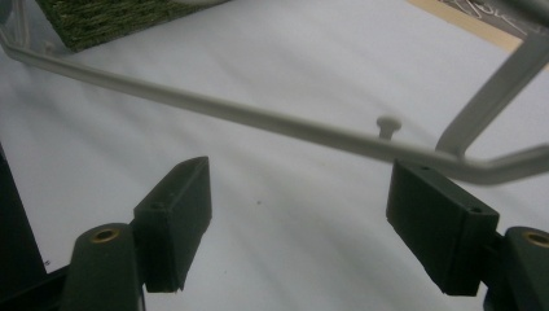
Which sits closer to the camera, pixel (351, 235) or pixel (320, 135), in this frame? Pixel (351, 235)
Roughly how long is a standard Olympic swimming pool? 50 metres
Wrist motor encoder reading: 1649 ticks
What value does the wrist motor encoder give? 1649 ticks
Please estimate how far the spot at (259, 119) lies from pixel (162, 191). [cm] 17.8 cm
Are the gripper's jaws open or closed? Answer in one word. Open
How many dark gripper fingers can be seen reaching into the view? Two gripper fingers can be seen.
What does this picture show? A robot gripper's two dark fingers are open over a white surface, near a pale rod-like frame and a patch of green, grass-like material.
